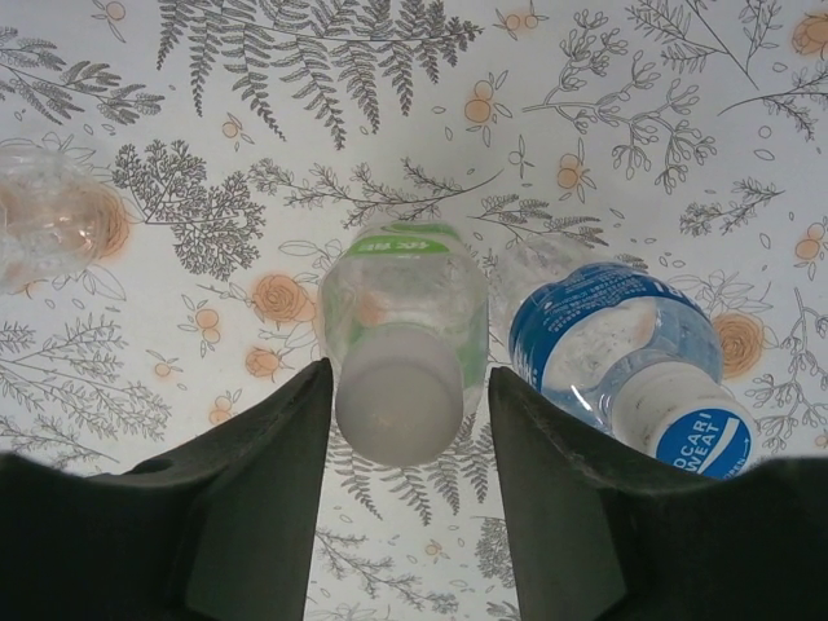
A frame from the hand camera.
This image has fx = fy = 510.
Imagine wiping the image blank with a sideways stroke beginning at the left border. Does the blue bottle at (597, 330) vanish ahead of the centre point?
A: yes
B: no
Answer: B
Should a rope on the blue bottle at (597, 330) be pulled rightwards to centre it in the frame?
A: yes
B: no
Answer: B
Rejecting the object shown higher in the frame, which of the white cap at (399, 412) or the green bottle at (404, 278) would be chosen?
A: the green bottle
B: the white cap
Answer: B
